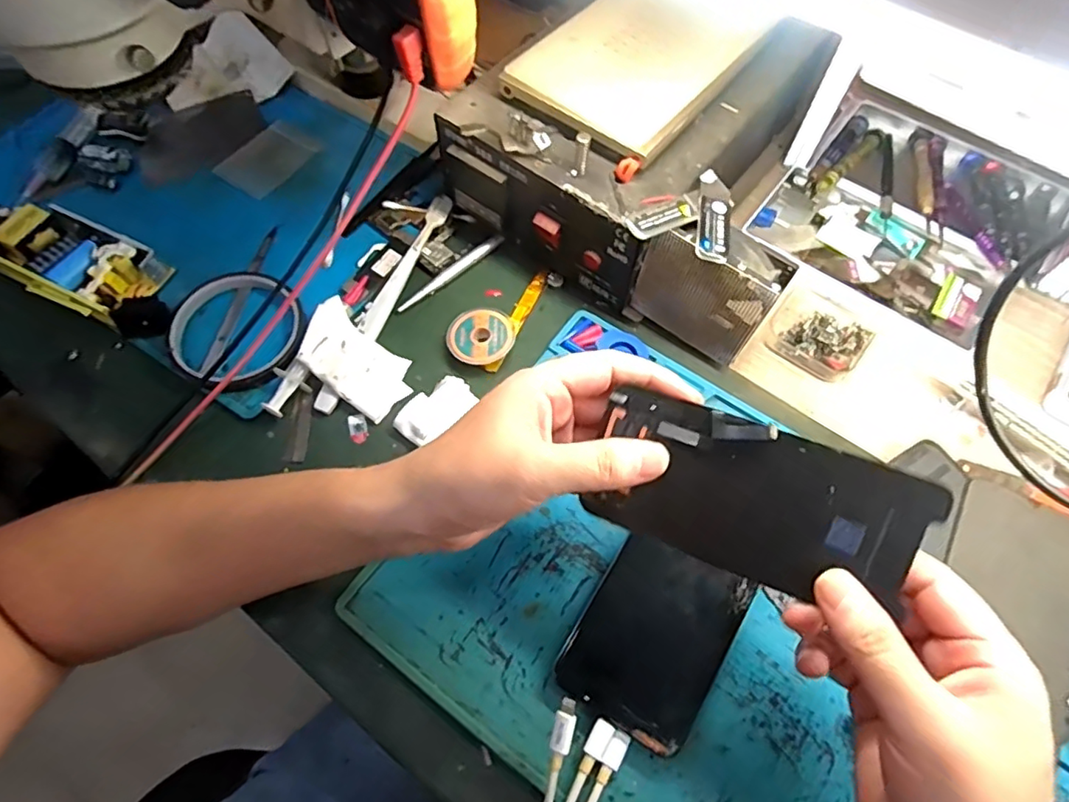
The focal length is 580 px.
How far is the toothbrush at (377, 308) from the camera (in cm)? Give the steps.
Opposite edges: (447, 197), (319, 411)
Actual size across the view ≈ 17.4 cm
Size in the image = √((447 − 319)² + (411 − 197)²) = 249 px
Distance = focal length × actual size / size in the image = 580 × 17.4 / 249 = 40.5 cm
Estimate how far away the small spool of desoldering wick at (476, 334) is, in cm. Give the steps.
Opposite edges: (445, 336), (516, 336)
Actual size across the view ≈ 4.8 cm
Size in the image = 516 − 445 = 71 px
Distance = focal length × actual size / size in the image = 580 × 4.8 / 71 = 39.2 cm
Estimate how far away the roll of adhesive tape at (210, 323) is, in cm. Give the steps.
Opposite edges: (167, 331), (303, 331)
Actual size across the view ≈ 9.1 cm
Size in the image = 303 − 167 = 136 px
Distance = focal length × actual size / size in the image = 580 × 9.1 / 136 = 38.8 cm
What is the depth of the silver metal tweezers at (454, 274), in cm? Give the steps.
Opposite edges: (396, 312), (501, 236)
Actual size across the view ≈ 9.5 cm
Size in the image = √((501 − 396)² + (312 − 236)²) = 130 px
Distance = focal length × actual size / size in the image = 580 × 9.5 / 130 = 42.4 cm
